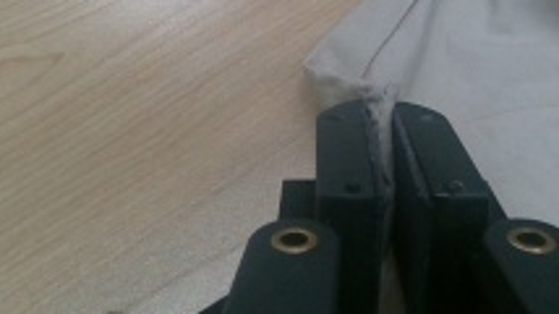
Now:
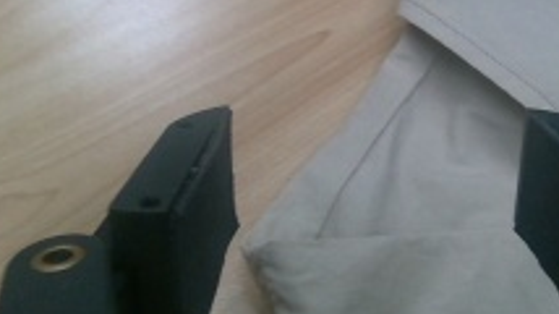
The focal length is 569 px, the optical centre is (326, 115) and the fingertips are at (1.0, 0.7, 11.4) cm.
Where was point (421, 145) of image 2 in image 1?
[460, 13]
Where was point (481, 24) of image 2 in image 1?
out of view
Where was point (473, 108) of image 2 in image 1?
out of view
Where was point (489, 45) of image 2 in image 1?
out of view
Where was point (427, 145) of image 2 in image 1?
[465, 13]
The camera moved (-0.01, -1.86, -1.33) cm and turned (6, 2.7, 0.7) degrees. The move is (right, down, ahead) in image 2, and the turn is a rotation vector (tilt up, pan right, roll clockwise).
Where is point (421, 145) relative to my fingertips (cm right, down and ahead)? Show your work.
Same point in image 1: (460, 13)
Lens distortion: small
Corrected for the turn = (460, 13) rotated by (-6, -2.7, -0.7) degrees = (430, 73)
Disparity in y = 73 - 145 = -72 px
Pixels from centre = 73 - 115 = -42 px
Depth = (focal length * move down - pixels from centre * move ahead) / disparity = (569 * (-1.86) - (-42) * (-1.33)) / (-72) = (-1058.34 - 55.86) / (-72) = -1114.2 / (-72) = 15.5 cm
Right of the camera = (x - centre x) * depth / focal length = (421 - 326) * 15.5 / 569 = 2.6 cm
Down from the camera = (y - centre y) * depth / focal length = (145 - 115) * 15.5 / 569 = 0.8 cm
Offset = (right, down, depth) - fingertips = (2.6, 0.8, 15.5) - (1.0, 0.7, 11.4) = (1.6, 0.1, 4.1) cm
Between the fingers? no
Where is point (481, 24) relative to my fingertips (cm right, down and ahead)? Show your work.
Same point in image 1: out of view, so can't triangulate
Depth by eye: about 15.6 cm
Right of the camera = (x - centre x) * depth / focal length = (481 - 326) * 15.6 / 569 = 4.2 cm
Down from the camera = (y - centre y) * depth / focal length = (24 - 115) * 15.6 / 569 = -2.5 cm
Offset = (right, down, depth) - fingertips = (4.2, -2.5, 15.6) - (1.0, 0.7, 11.4) = (3.2, -3.2, 4.2) cm
Between the fingers? no
